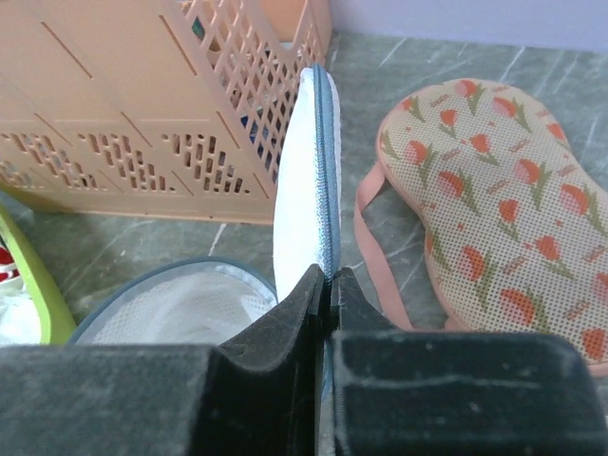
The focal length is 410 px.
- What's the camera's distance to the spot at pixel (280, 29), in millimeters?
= 526
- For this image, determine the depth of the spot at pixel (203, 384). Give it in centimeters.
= 3.4
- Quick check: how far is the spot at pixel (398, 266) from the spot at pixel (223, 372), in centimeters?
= 36.1
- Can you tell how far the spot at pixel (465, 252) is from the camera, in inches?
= 12.9
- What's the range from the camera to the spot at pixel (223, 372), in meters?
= 0.038
